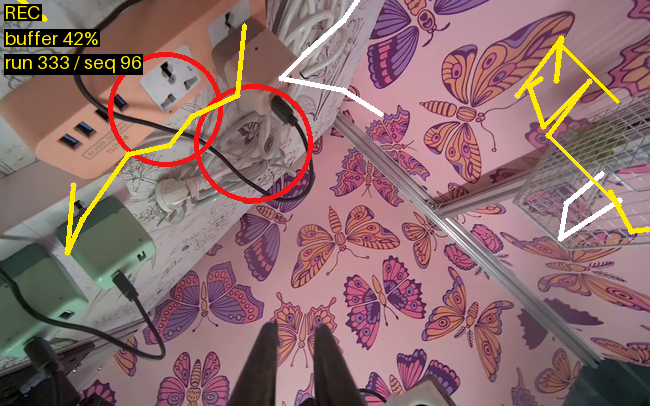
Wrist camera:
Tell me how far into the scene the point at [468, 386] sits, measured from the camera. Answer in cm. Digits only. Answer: 76.2
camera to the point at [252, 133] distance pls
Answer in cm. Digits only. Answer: 38.4
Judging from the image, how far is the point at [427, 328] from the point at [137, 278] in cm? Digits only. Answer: 70.6
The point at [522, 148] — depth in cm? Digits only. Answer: 53.0
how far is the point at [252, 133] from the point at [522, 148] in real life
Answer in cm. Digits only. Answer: 49.2
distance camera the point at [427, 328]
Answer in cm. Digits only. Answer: 77.2
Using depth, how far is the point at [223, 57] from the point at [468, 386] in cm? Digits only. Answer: 90.9
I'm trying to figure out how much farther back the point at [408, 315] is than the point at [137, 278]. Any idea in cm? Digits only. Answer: 35.3
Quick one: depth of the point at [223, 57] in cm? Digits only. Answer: 16.4
